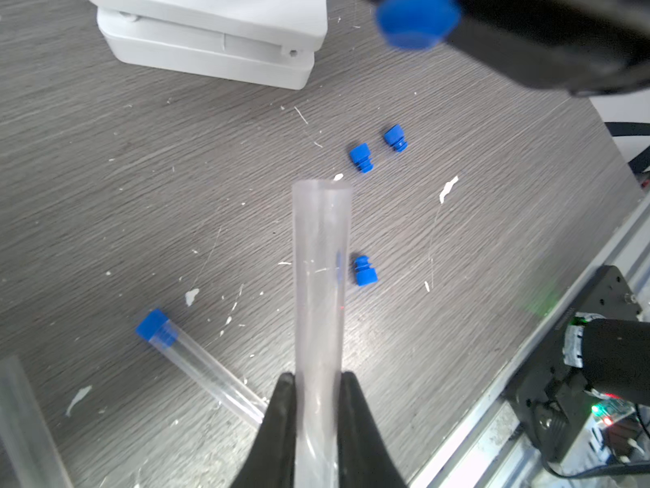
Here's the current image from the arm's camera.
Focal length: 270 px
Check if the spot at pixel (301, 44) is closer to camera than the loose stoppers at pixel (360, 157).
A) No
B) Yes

B) Yes

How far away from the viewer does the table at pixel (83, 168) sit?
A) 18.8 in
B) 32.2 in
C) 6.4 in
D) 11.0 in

C) 6.4 in

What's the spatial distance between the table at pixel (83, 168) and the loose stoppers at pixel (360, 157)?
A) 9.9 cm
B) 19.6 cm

B) 19.6 cm

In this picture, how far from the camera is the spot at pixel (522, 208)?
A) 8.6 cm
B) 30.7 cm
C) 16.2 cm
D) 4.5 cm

B) 30.7 cm

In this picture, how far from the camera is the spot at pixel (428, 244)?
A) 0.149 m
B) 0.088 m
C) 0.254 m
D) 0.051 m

C) 0.254 m

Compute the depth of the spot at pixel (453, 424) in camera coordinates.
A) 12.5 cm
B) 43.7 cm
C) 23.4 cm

C) 23.4 cm

